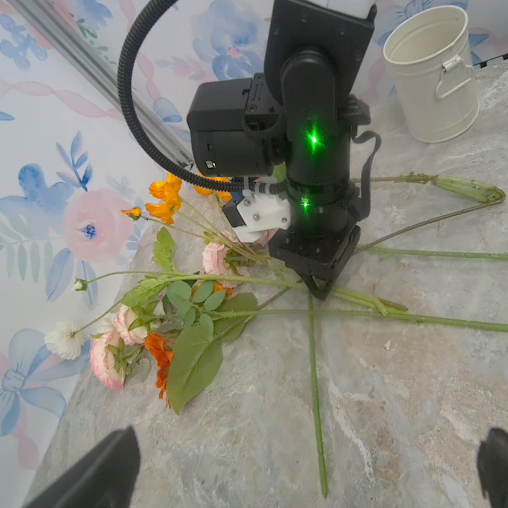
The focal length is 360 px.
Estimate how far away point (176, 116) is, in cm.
77.3
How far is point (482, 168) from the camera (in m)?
0.42
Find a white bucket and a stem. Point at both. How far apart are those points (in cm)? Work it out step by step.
White bucket: at (441, 96), depth ≈ 41.5 cm
Stem: at (377, 250), depth ≈ 42.6 cm
Gap across the image ≈ 18.2 cm
Depth gap = 42.6 - 41.5 = 1.1 cm
Distance = sqrt(gap across the image^2 + depth gap^2) = sqrt(18.2^2 + 1.1^2) = 18.2 cm
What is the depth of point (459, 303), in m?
0.35
